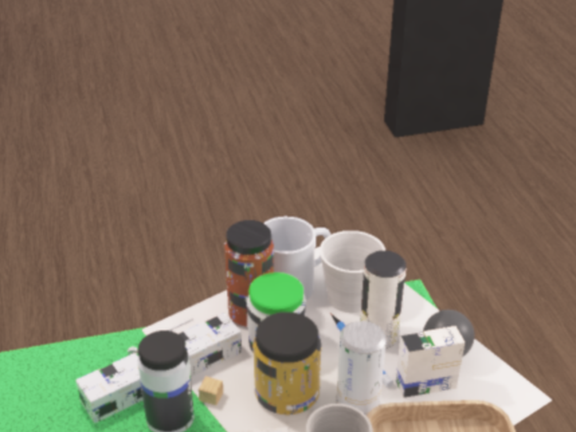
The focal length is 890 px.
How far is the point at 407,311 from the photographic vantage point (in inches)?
49.19

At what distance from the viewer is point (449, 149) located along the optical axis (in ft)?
9.52

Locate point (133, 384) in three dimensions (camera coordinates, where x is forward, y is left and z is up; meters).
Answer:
(1.090, 0.191, -0.209)

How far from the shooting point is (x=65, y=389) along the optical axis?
1.13 meters

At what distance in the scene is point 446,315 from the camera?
3.766 feet

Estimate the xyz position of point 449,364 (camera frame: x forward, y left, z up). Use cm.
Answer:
(110.4, -19.9, -18.4)

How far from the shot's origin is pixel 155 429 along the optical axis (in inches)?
41.88

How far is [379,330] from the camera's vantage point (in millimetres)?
1029

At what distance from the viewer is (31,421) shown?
108.7 cm

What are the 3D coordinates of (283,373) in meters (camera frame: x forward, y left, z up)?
(1.048, 0.005, -0.187)

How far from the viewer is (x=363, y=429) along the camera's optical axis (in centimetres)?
96.1

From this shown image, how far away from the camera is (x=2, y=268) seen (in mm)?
2416
